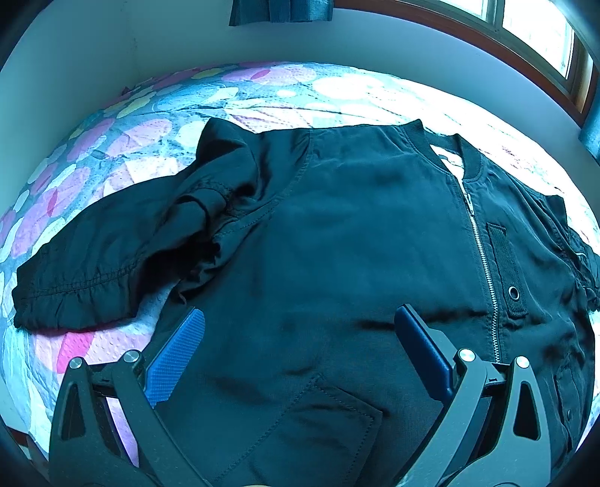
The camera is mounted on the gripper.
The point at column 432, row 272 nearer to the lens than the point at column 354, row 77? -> yes
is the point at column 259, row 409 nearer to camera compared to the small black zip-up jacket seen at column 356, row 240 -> yes
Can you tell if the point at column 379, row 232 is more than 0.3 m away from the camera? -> no
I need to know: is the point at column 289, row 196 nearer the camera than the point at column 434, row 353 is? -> no
